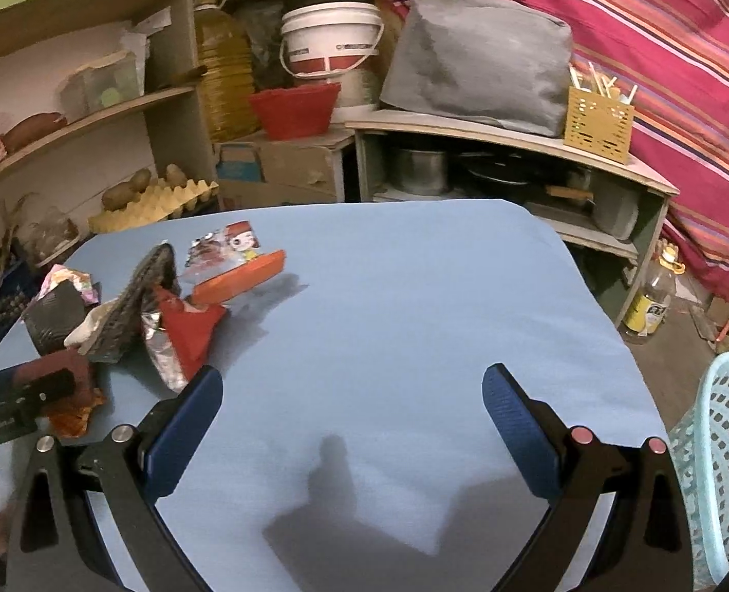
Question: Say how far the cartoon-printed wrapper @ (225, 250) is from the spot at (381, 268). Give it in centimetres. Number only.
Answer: 14.1

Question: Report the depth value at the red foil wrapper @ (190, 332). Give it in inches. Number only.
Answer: 7.6

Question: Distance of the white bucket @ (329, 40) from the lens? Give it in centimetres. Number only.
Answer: 63.9

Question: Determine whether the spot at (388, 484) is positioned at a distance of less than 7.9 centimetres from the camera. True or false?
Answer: False.

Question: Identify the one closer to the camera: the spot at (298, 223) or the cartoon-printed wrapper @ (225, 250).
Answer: cartoon-printed wrapper @ (225, 250)

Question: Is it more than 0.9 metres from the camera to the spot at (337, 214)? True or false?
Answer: False.

